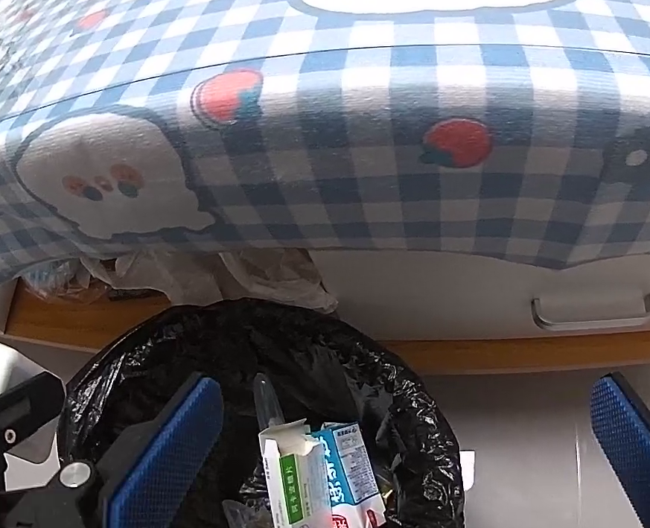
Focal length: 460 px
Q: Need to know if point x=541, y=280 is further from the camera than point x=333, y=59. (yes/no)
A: yes
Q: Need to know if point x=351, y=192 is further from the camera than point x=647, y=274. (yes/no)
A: no
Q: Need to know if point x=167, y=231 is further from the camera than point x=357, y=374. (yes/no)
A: no
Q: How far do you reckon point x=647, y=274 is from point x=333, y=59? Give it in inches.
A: Close to 10.5 inches.
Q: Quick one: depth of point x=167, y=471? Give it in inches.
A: Depth: 3.3 inches.
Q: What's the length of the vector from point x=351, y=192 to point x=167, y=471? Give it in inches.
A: Looks like 4.6 inches.
